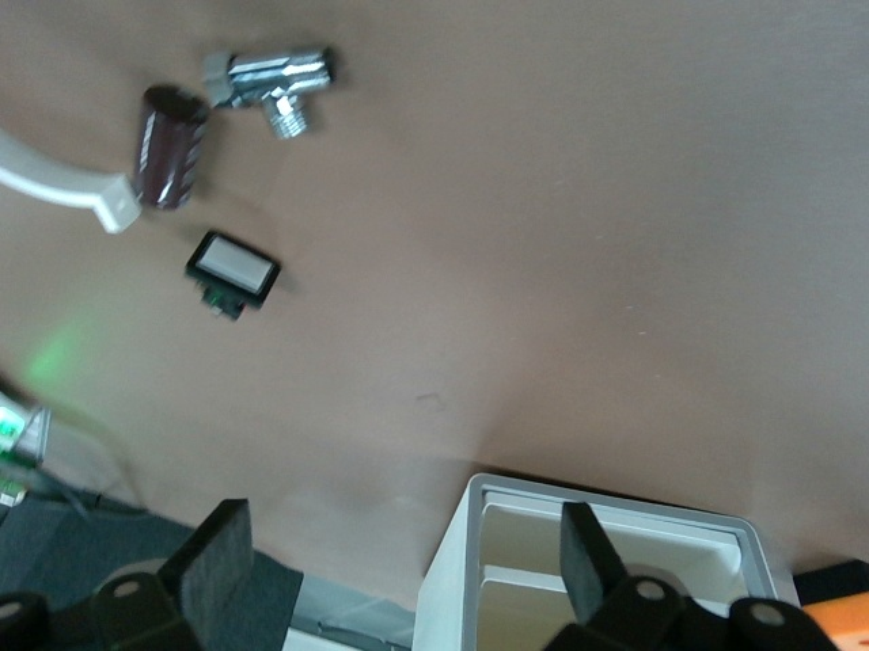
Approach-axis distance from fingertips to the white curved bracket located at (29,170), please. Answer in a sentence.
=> Depth-wise, along the approach, the white curved bracket located at (29,170) lies in front of the fingers by 14.9 centimeters.
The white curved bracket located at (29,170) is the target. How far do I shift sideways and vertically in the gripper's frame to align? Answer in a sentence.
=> To center the white curved bracket located at (29,170) on the tool axis, the gripper moves 22.6 centimeters to the left and 14.3 centimeters up.
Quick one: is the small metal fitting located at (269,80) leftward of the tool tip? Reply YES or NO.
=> YES
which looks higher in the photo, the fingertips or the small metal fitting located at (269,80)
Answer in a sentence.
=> The small metal fitting located at (269,80) is higher in the photo.
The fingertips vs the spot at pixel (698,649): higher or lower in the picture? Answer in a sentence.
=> The fingertips are higher in the picture.
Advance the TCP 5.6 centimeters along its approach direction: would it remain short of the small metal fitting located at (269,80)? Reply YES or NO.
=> YES
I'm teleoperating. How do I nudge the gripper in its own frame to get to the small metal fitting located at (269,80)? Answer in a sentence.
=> Using the gripper's own axes, the move from the fingertips to the small metal fitting located at (269,80) is 6.7 centimeters to the left, 16.9 centimeters up and 8.9 centimeters forward.
